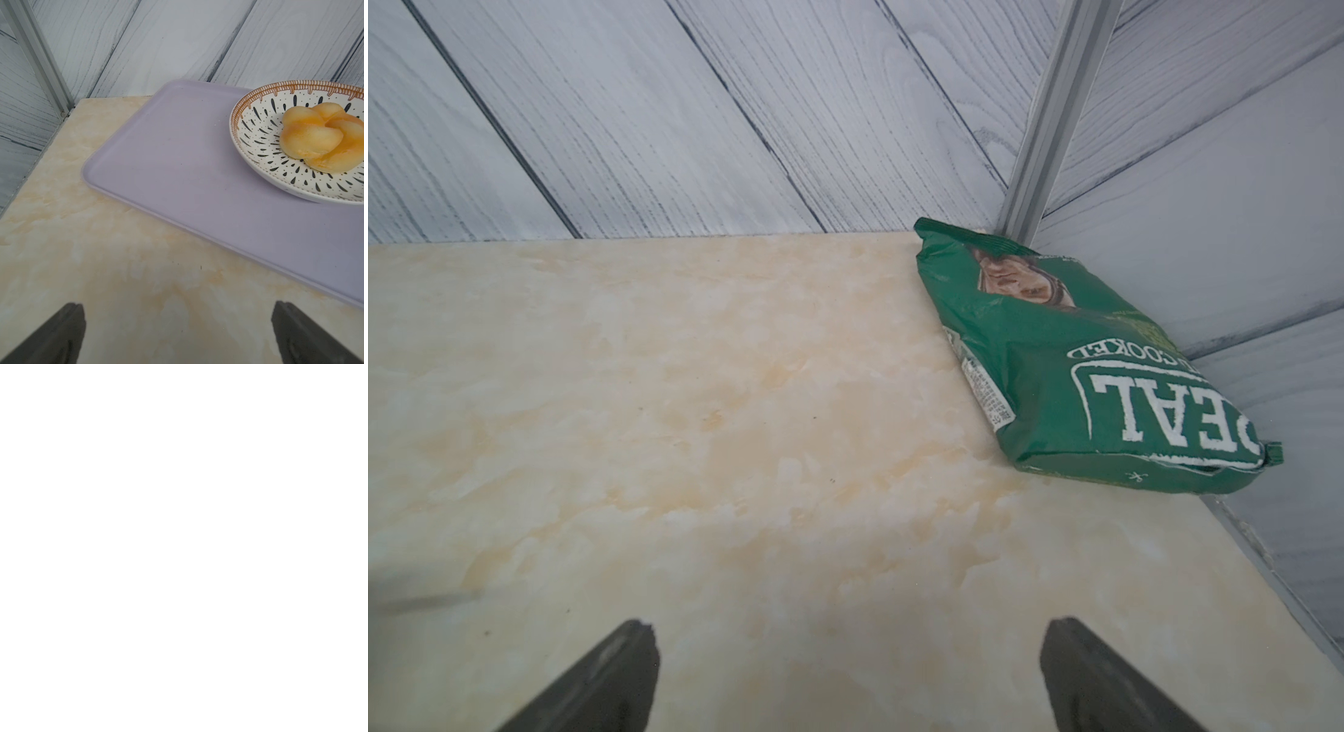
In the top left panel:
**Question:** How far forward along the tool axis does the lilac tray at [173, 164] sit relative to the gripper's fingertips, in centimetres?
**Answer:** About 17.3 centimetres along the axis.

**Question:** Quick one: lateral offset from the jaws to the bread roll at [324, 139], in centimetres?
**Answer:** Roughly 15.5 centimetres right for the bread roll at [324, 139].

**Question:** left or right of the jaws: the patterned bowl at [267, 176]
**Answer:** Should be right.

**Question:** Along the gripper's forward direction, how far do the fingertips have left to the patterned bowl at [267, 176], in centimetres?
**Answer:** 11.5 centimetres in the pointing direction.

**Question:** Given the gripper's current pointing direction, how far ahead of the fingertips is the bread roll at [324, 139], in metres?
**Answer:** Close to 0.144 metres.

